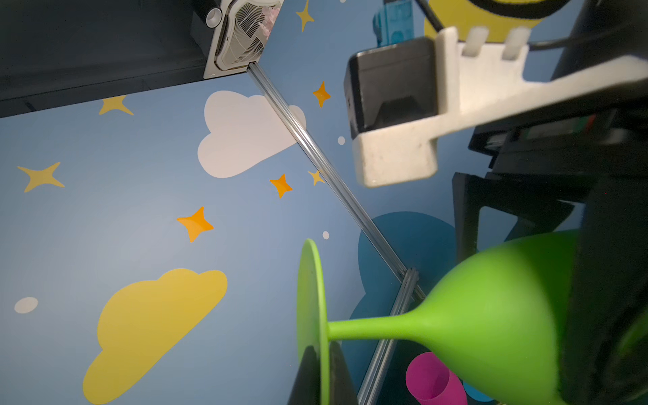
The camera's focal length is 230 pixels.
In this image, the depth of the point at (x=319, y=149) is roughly 74.9 cm.
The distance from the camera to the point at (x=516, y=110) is 7.1 cm.
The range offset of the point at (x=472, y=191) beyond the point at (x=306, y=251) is 3.1 cm.
